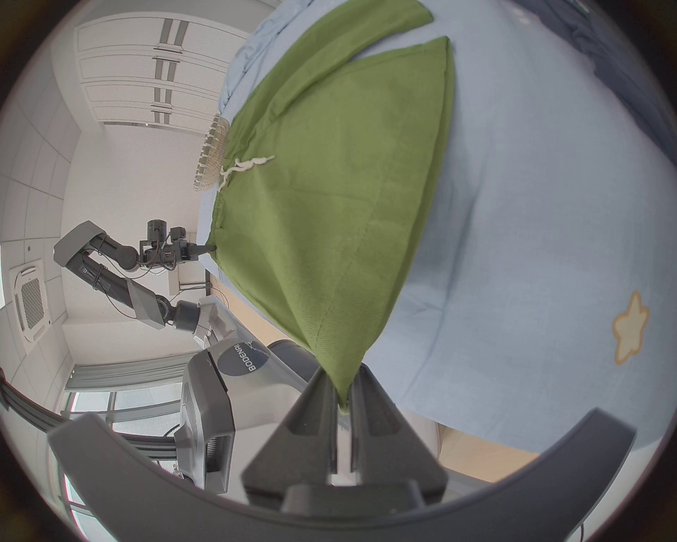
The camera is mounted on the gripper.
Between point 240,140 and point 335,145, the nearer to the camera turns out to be point 335,145.
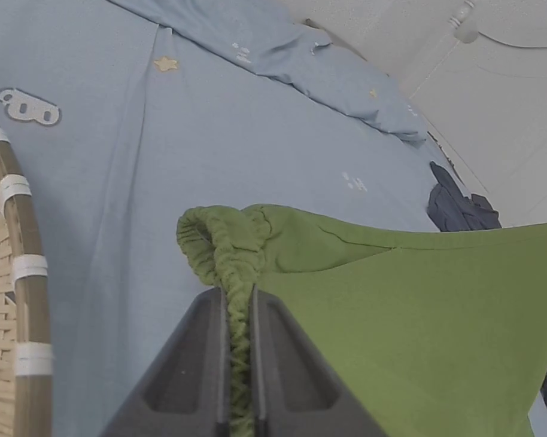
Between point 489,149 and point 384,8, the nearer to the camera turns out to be point 489,149.
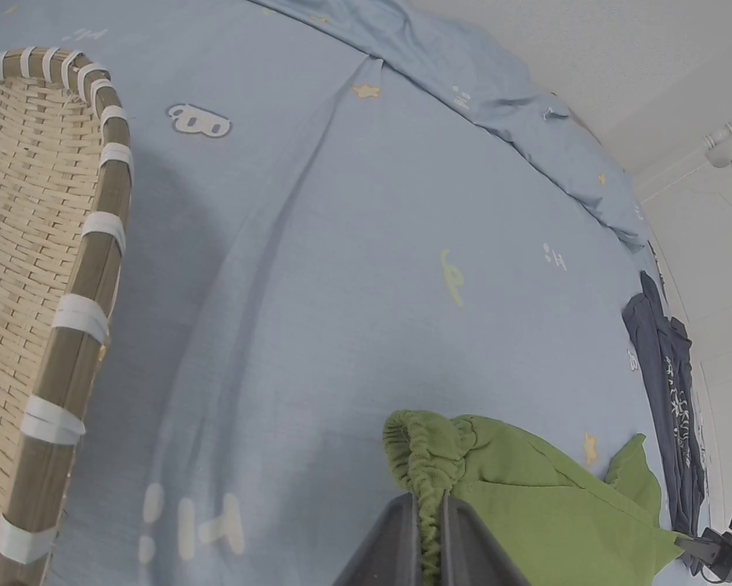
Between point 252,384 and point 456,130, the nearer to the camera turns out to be point 252,384.
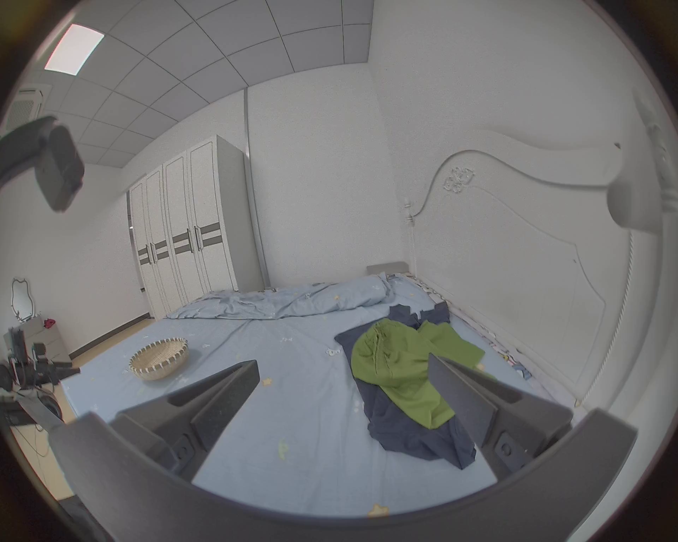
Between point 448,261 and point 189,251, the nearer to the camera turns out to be point 448,261.
